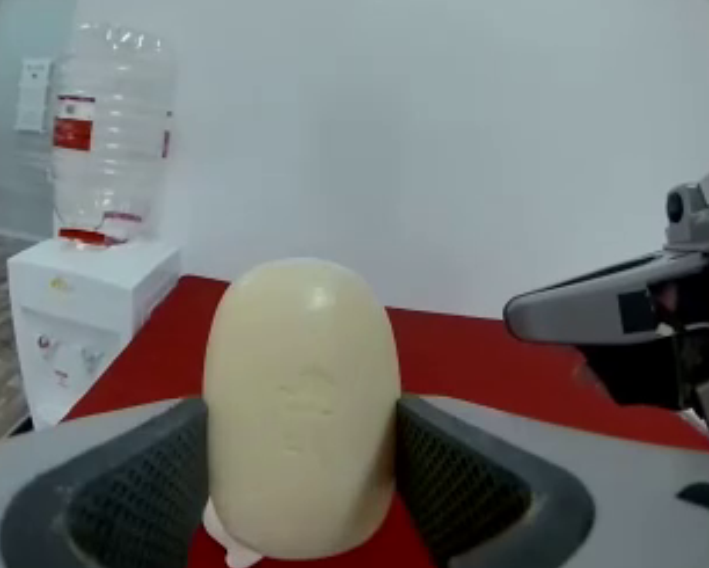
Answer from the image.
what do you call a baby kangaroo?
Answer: a joey
The point at x=12, y=181 — depth in inches?
Answer: 94.2
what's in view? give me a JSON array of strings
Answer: ["cream soap bar", "gripper fingers", "second robot gripper", "water dispenser", "clear water bottle", "red table surface", "white wall"]
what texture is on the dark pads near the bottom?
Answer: crosshatched grid
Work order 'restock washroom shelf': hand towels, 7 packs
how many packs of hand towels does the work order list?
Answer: The work order lists 7 packs of hand towels.
Which one's nearer, the soap seen at x=300, y=399 or the point at x=515, y=348?
Answer: soap seen at x=300, y=399
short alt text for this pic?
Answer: Gripper holding a cream-coloured bar of soap
Judging from the image, how far is the soap seen at x=300, y=399 from the point at x=515, y=348 in inches?
Answer: 34.7
